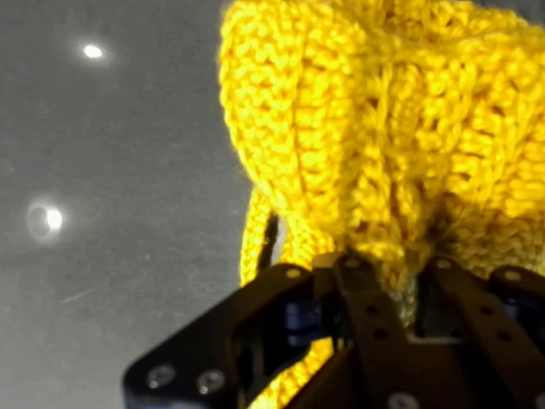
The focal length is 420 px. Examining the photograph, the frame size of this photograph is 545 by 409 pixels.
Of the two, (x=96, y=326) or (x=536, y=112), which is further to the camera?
(x=96, y=326)

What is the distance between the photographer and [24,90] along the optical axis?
9.89 inches

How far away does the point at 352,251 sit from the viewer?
0.132m

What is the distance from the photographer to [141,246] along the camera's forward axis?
0.762 ft

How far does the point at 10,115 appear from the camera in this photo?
10.16 inches

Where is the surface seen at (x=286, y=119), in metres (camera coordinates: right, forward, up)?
(0.004, 0.122, 0.025)

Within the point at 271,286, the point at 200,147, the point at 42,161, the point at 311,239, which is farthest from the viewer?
the point at 42,161

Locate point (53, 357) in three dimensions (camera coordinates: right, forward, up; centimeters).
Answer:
(-13.7, 27.1, -9.6)

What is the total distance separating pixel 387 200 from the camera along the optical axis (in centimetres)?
12.3

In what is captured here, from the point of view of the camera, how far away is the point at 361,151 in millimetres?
123

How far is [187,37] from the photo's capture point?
0.204 m

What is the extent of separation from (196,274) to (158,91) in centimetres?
9.5

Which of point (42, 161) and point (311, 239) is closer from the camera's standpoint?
point (311, 239)

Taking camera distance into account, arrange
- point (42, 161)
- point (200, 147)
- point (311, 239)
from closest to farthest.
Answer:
point (311, 239), point (200, 147), point (42, 161)

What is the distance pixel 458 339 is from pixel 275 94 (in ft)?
0.268

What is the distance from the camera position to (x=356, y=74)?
117 millimetres

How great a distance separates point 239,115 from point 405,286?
73mm

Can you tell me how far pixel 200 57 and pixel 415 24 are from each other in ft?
0.351

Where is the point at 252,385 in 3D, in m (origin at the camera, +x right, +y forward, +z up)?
(-0.005, 0.101, -0.044)

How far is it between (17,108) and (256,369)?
231 millimetres

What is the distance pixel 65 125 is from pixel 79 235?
0.063 meters

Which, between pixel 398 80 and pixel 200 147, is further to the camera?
pixel 200 147

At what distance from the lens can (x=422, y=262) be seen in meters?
0.127
